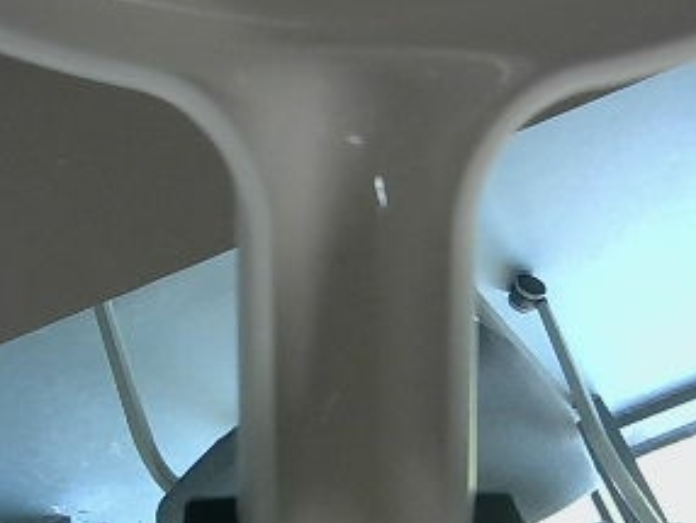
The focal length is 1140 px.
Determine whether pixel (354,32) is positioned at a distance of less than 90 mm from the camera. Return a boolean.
false
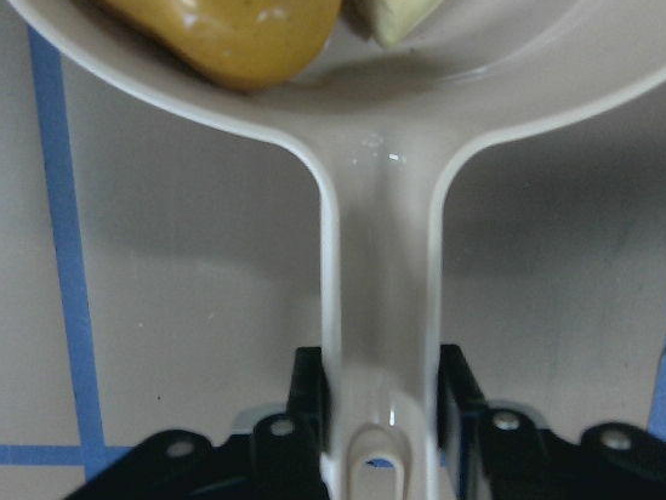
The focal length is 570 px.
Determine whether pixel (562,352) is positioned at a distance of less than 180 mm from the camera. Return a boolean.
false
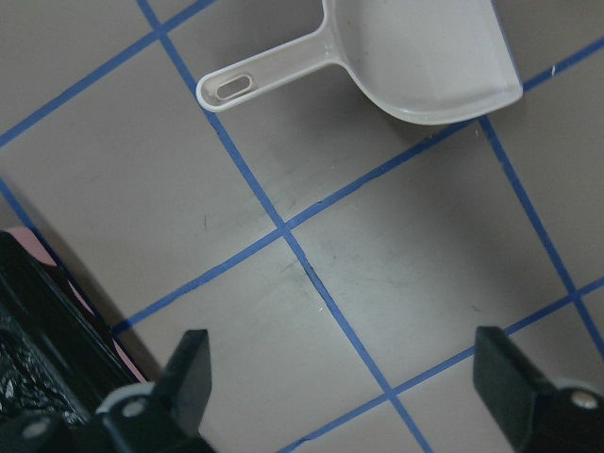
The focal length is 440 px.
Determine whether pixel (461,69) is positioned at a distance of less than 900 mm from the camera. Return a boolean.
true
